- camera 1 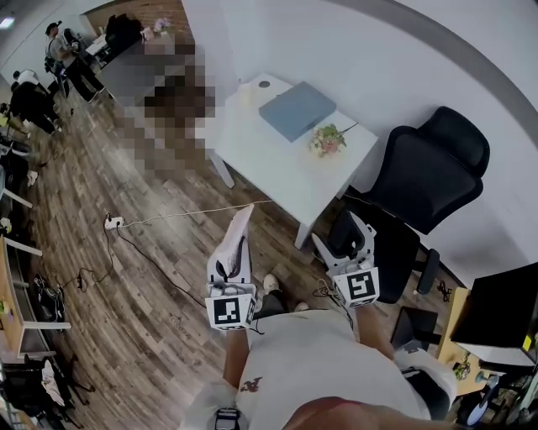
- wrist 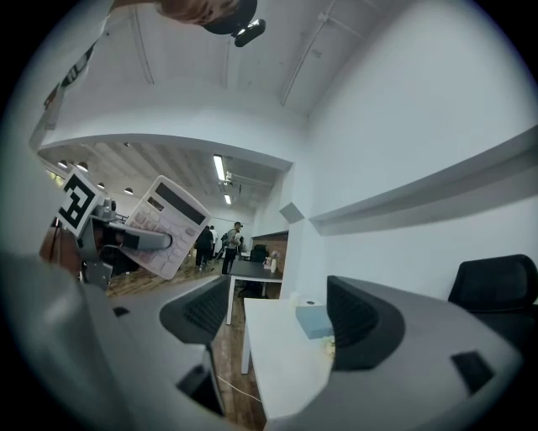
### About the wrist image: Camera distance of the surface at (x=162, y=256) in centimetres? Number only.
15.9

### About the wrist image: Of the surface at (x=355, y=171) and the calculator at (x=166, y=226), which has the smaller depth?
calculator at (x=166, y=226)

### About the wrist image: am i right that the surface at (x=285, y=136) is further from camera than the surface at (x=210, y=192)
nope

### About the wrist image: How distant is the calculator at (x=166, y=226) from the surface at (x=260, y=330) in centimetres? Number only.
64.8

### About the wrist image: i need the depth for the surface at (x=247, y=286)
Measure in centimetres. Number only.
280.0

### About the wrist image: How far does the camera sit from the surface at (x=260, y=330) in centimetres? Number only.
48.8

